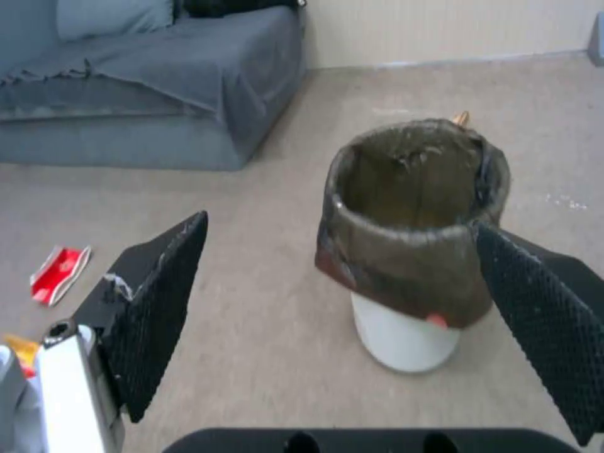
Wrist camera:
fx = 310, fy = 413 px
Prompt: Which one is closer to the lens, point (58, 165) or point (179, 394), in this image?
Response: point (179, 394)

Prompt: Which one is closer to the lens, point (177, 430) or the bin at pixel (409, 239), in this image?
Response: the bin at pixel (409, 239)

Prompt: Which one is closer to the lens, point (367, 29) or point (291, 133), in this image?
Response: point (291, 133)

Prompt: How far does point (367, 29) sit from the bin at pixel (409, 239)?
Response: approx. 1.32 m

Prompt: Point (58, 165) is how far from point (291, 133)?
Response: approx. 1.08 m

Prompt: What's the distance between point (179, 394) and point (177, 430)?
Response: approx. 0.05 m

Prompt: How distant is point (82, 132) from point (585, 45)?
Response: approx. 2.05 m

